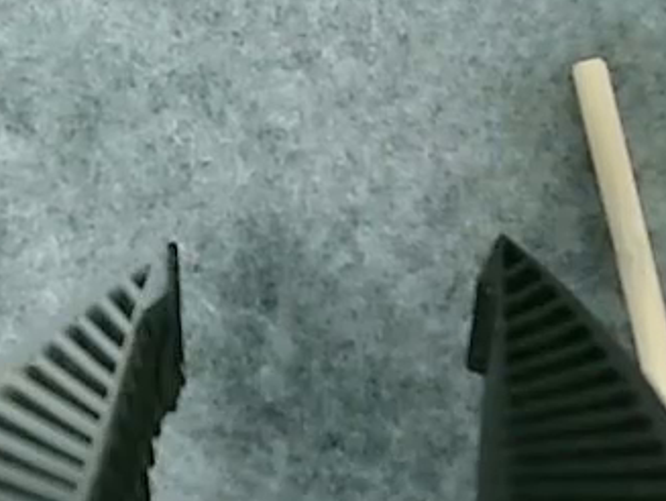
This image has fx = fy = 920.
(1) Q: distance between the spot at column 210, row 449 and the spot at column 455, row 349 in m? Format: JSON
Solution: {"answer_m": 0.045}
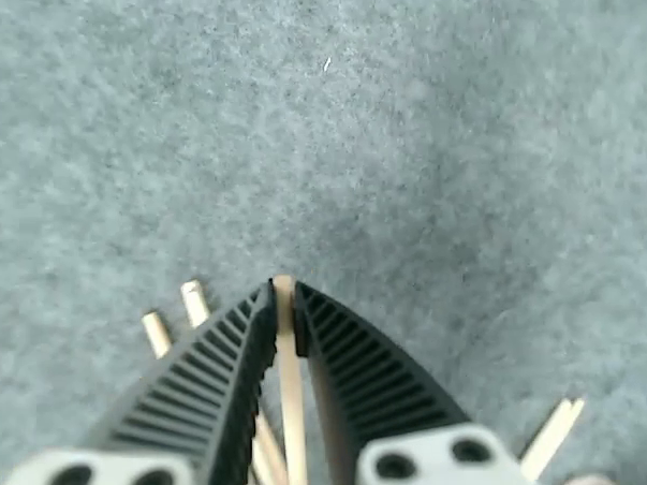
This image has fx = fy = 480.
(2) Q: distance between the spot at column 142, row 37 and the spot at column 575, row 308 in m? Format: JSON
Solution: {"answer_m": 0.202}
